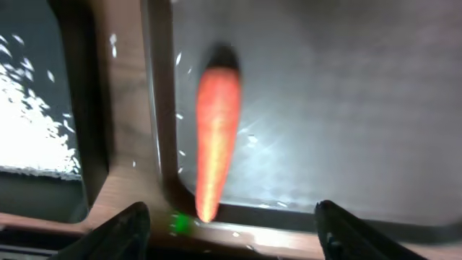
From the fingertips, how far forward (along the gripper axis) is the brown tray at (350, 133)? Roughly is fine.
4 inches
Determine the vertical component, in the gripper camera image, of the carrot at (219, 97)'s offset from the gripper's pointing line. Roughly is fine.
Up by 1 inch
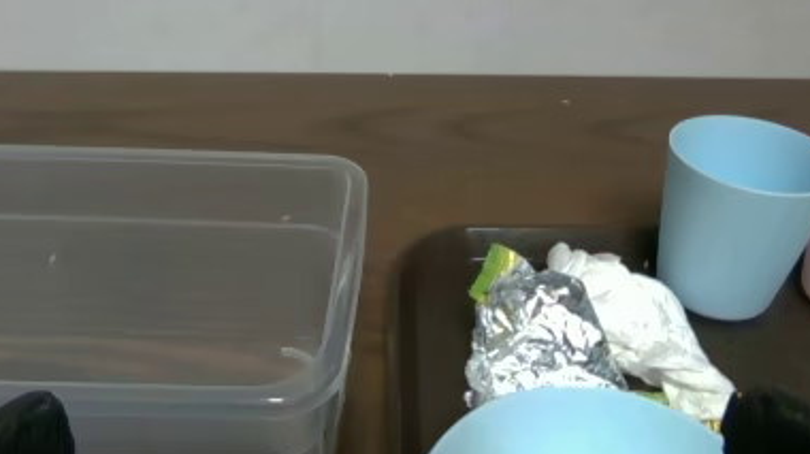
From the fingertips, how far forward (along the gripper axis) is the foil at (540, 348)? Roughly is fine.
6 inches
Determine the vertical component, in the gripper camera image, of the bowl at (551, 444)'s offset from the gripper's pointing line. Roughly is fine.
Down by 5 inches
